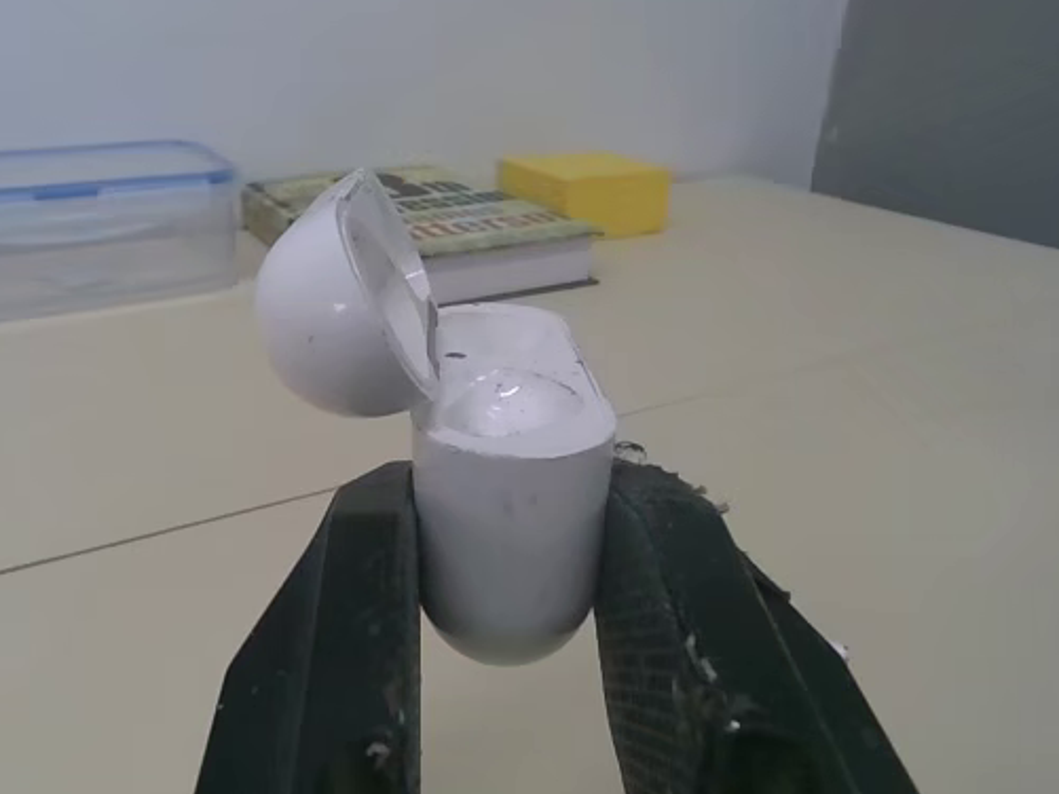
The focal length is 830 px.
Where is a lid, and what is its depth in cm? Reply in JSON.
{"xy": [343, 292], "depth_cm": 7.3}
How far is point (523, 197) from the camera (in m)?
0.655
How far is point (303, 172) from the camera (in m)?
0.678
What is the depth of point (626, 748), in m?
0.074
